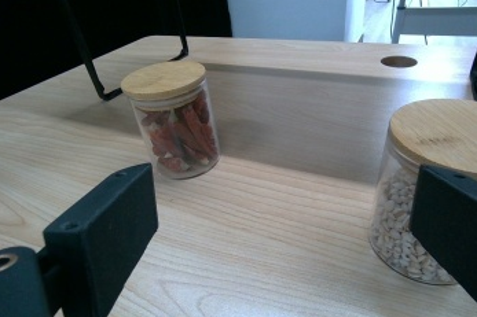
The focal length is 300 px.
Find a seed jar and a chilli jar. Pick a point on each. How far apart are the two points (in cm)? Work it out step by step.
Seed jar: pixel (397, 216), depth: about 16.0 cm
Chilli jar: pixel (171, 120), depth: about 23.5 cm
Offset in the image plane: about 15.6 cm
Depth offset = 23.5 - 16.0 = 7.5 cm
Straight-line distance = sqrt(offset in the image plane^2 + depth offset^2) = sqrt(15.6^2 + 7.5^2) = 17.3 cm
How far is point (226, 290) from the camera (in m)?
0.179
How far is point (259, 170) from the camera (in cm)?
26.8
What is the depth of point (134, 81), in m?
0.240
